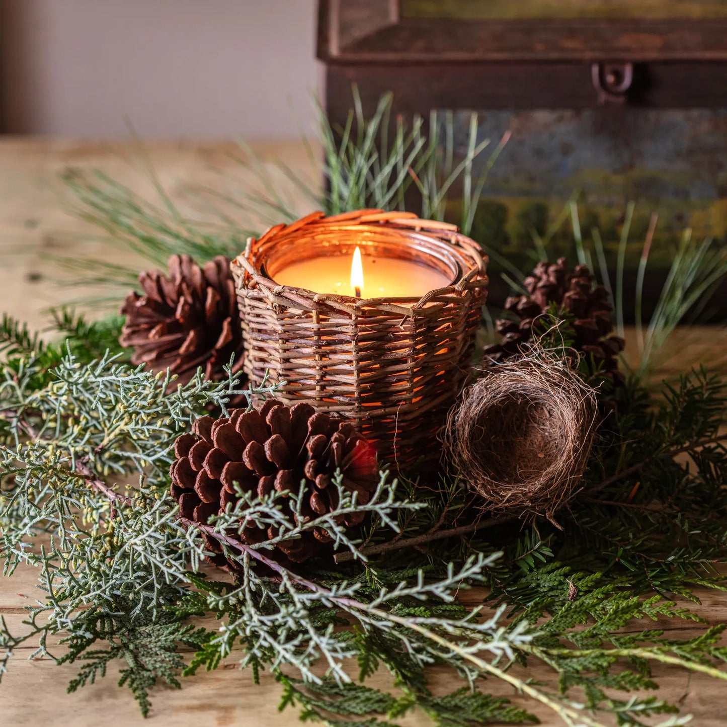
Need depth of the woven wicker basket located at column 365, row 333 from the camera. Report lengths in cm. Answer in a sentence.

The distance between the lens and the woven wicker basket located at column 365, row 333 is 55.8 cm.

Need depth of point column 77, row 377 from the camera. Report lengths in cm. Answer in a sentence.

The distance between the lens and point column 77, row 377 is 59.9 cm.

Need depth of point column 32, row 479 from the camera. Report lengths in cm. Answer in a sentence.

The distance between the lens and point column 32, row 479 is 58.2 cm.

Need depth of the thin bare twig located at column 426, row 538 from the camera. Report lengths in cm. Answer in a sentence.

The distance between the lens and the thin bare twig located at column 426, row 538 is 57.6 cm.

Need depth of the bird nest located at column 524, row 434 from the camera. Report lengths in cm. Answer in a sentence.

The distance between the lens and the bird nest located at column 524, row 434 is 59.6 cm.

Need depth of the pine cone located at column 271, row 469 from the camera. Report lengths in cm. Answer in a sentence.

The distance between the lens and the pine cone located at column 271, row 469 is 54.7 cm.

